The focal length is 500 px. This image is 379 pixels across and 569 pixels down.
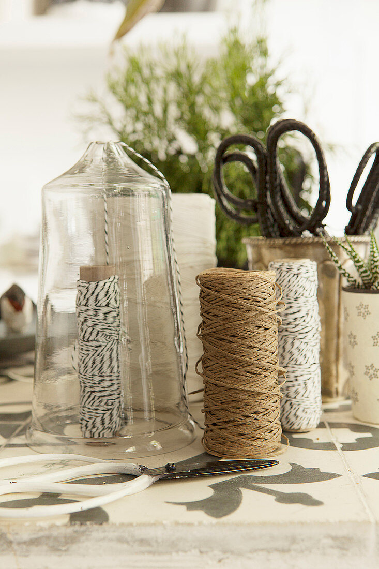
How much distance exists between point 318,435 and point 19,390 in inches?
14.3

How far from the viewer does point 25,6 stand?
3.84 ft

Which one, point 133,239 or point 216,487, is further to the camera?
point 133,239

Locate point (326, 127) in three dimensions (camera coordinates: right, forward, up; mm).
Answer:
(314, 1154, 360)

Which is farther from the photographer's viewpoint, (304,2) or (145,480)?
(304,2)

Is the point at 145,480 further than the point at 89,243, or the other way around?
the point at 89,243

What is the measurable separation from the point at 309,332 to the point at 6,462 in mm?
268

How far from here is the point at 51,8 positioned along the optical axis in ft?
3.57

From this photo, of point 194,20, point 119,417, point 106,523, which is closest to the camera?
point 106,523

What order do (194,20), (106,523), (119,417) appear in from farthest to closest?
(194,20), (119,417), (106,523)

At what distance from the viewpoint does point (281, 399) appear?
444mm

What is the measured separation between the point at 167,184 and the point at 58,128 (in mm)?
1024

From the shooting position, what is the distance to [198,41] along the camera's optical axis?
1.08m

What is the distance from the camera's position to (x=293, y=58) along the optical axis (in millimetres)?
1225

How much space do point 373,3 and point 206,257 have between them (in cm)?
104

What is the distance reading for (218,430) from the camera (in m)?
0.39

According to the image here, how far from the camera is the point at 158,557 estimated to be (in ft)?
0.97

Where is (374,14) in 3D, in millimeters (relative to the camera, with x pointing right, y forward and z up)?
(450, 1222, 656)

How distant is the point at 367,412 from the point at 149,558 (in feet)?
0.83

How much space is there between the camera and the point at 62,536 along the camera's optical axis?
298mm

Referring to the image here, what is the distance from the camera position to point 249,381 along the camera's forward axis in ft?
1.25

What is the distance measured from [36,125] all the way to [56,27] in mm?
324

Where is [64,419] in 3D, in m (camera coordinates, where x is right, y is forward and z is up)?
(-0.10, 0.42, -0.11)
